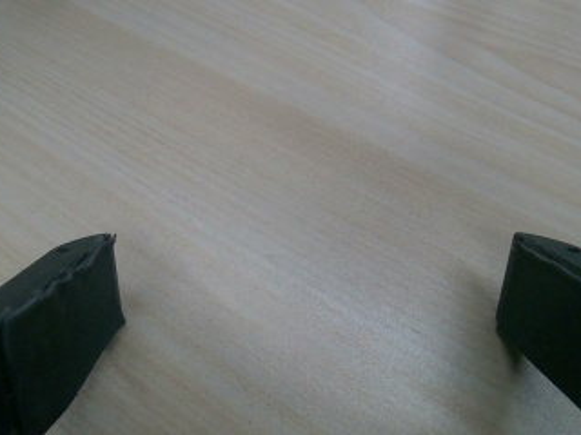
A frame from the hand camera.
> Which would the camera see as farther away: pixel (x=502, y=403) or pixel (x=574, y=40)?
Pixel (x=574, y=40)
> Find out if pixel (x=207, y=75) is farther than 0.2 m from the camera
No
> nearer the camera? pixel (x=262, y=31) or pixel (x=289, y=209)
Pixel (x=289, y=209)
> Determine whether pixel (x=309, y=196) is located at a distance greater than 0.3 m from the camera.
No
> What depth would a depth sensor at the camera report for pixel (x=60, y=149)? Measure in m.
About 0.124 m
